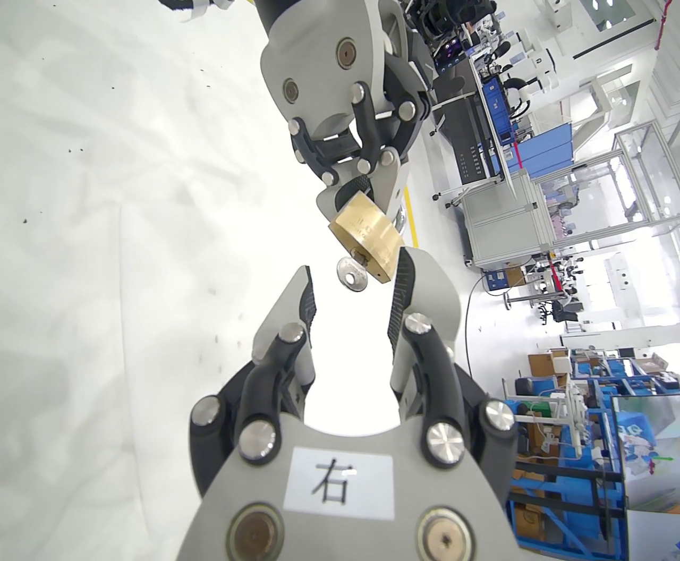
Query: Determine whether the spot at column 578, row 15 or the small brass padlock at column 366, row 234 is closer to the camera.
Result: The small brass padlock at column 366, row 234.
Query: Determine whether the spot at column 535, row 349 or the spot at column 155, row 155 is closer to the camera.
Result: The spot at column 155, row 155.
Query: Determine whether the spot at column 473, row 510 or the spot at column 429, row 137 is closer to the camera.
Result: The spot at column 473, row 510.
Query: Determine whether the spot at column 601, row 190 or the spot at column 268, row 175 is closer to the camera.
Result: The spot at column 268, row 175.
Query: What's the distance between the spot at column 155, row 155 and the small brass padlock at column 366, row 234? No need to be exact. Say it as you would aloud.
Result: Twenty-seven centimetres.
